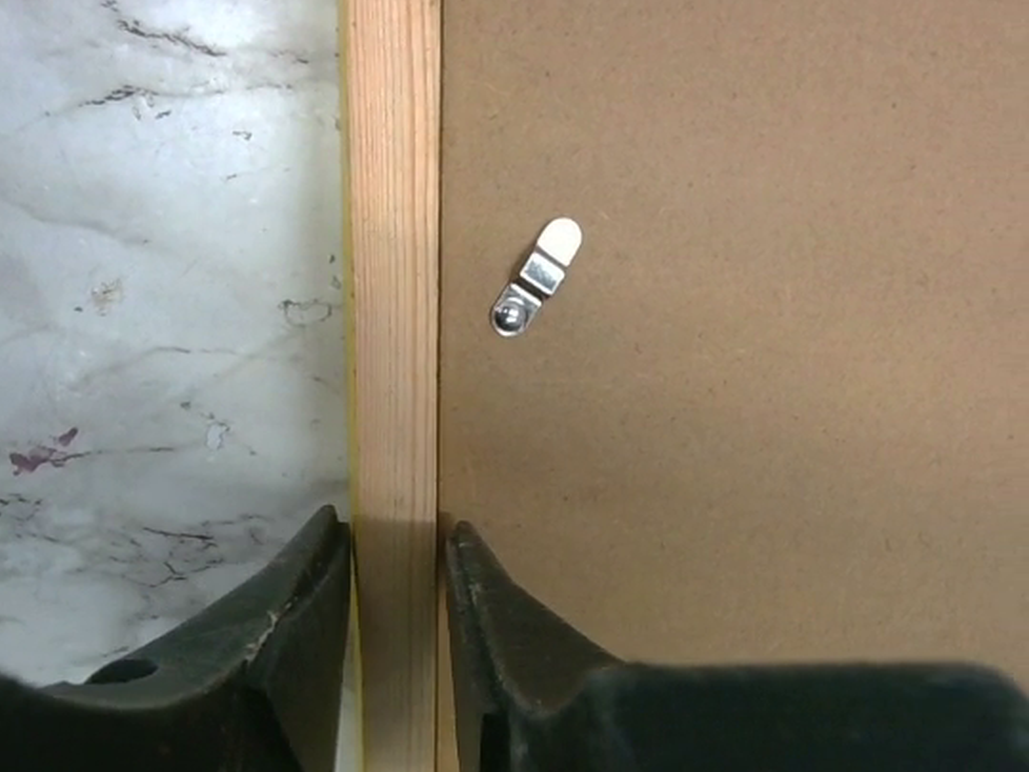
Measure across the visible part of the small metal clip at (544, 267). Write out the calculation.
Real size ≈ 2.5 cm
Edges: (501, 335), (574, 221)
Apparent size = √((574 − 501)² + (335 − 221)²) = 135 px
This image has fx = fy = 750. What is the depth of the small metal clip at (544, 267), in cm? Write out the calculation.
Depth = focal length × real size / apparent size = 750 × 2.5 / 135 = 13.9 cm
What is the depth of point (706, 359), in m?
0.15
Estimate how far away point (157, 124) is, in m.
0.13
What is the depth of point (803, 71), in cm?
13.6
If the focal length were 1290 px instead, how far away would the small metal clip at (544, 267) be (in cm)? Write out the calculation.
Depth = focal length × real size / apparent size = 1290 × 2.5 / 135 = 23.9 cm
